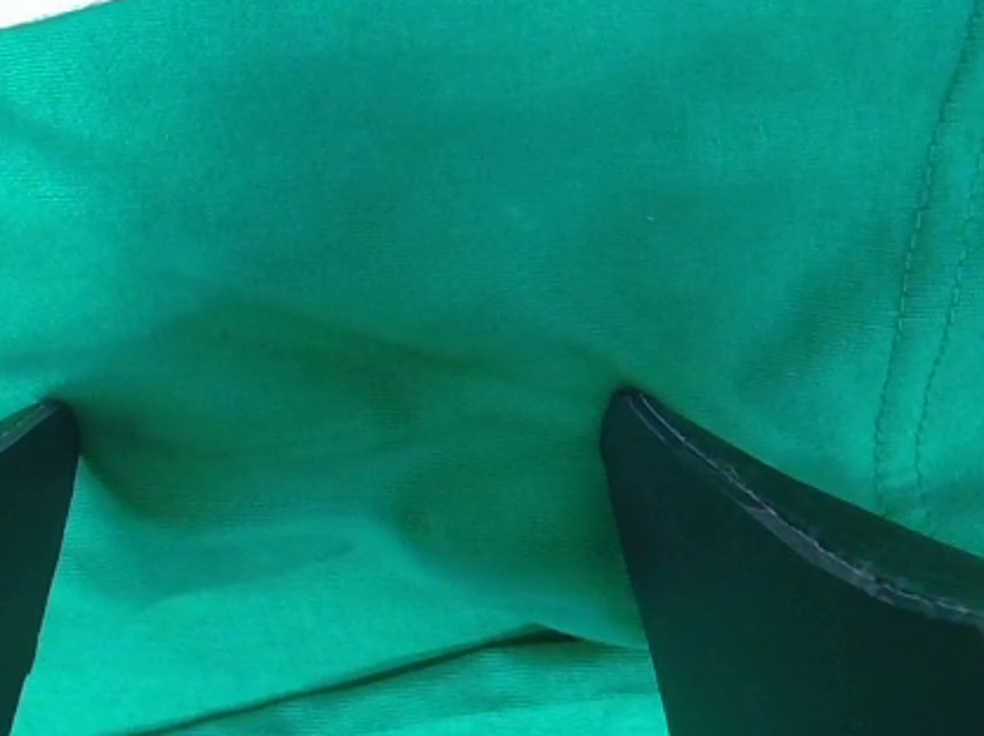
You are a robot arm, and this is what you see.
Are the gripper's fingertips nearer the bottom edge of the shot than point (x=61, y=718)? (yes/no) No.
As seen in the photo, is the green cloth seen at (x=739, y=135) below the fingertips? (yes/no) No.
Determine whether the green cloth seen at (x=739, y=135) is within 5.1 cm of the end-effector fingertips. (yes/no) No.
